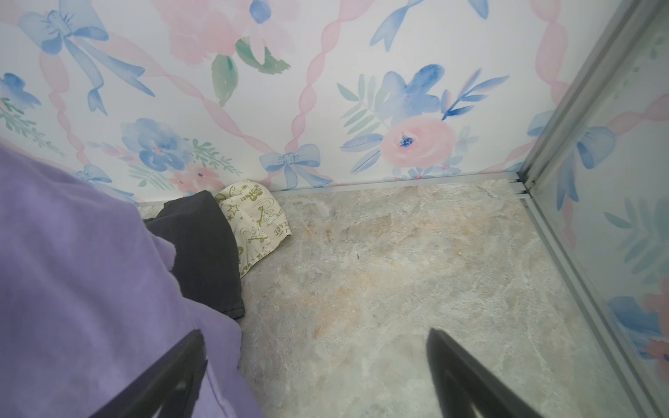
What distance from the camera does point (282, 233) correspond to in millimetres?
487

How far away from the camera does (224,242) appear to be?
0.47 metres

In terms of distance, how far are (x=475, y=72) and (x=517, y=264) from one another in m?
0.30

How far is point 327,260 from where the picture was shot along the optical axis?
0.45 metres

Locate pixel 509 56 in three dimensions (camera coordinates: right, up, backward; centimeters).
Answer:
(29.1, 21.5, -35.3)

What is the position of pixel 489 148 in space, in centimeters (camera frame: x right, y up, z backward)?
(34.9, 11.3, -47.4)

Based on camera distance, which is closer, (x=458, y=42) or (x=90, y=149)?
(x=458, y=42)

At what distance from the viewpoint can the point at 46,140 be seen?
54.2 cm

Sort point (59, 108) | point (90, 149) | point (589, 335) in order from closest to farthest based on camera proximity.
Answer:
1. point (589, 335)
2. point (59, 108)
3. point (90, 149)

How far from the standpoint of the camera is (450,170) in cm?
52.2

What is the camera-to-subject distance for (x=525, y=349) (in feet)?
1.05

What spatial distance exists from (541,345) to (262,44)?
1.887 ft

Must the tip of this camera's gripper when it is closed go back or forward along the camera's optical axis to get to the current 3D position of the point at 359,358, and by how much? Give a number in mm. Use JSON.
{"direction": "forward", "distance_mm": 257}

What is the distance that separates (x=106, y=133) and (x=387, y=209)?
63.3 cm

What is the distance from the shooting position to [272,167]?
55.6 centimetres

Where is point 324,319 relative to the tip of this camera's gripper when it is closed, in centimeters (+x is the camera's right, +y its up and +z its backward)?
(1.3, -12.4, -29.8)

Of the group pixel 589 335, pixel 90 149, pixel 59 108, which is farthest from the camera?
pixel 90 149

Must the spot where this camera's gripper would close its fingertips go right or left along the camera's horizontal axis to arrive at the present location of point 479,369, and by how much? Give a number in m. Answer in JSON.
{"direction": "right", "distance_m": 0.048}

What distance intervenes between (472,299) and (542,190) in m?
0.30

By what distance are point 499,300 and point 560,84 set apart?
33.8 cm

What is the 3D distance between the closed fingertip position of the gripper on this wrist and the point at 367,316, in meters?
0.32

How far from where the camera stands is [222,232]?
0.48 meters

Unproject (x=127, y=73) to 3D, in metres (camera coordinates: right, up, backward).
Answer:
(-0.338, 0.226, -0.416)

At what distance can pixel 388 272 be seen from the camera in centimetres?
41.7

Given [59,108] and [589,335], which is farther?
[59,108]

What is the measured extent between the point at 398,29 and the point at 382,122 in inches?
5.65

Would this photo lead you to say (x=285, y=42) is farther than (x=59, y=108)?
No
